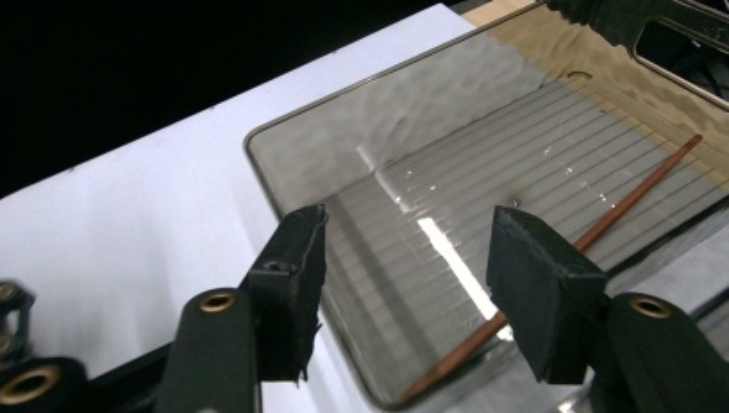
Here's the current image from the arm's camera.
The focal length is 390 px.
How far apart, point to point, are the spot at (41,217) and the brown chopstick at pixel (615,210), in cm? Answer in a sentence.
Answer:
The spot at (41,217) and the brown chopstick at pixel (615,210) sit about 40.9 centimetres from each other.
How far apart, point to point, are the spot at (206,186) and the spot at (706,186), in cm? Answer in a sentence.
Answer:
The spot at (206,186) and the spot at (706,186) sit about 33.4 centimetres from each other.
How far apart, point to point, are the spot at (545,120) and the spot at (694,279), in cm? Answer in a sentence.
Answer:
The spot at (545,120) and the spot at (694,279) sit about 13.4 centimetres from each other.
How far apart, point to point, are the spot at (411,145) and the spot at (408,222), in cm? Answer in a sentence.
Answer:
The spot at (411,145) and the spot at (408,222) sit about 6.0 centimetres from each other.
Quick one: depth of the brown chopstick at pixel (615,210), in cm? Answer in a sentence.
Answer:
The camera is separated from the brown chopstick at pixel (615,210) by 22.9 centimetres.
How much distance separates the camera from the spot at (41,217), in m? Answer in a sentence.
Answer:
The spot at (41,217) has a depth from the camera of 0.304 metres.
